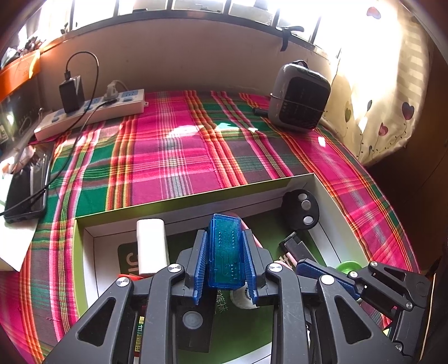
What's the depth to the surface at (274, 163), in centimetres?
23.7

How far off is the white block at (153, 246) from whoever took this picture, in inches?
4.0

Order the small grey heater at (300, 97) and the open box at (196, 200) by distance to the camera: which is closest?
open box

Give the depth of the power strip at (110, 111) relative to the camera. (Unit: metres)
0.233

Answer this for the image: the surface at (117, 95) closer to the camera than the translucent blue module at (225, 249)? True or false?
false

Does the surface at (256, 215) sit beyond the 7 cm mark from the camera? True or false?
true

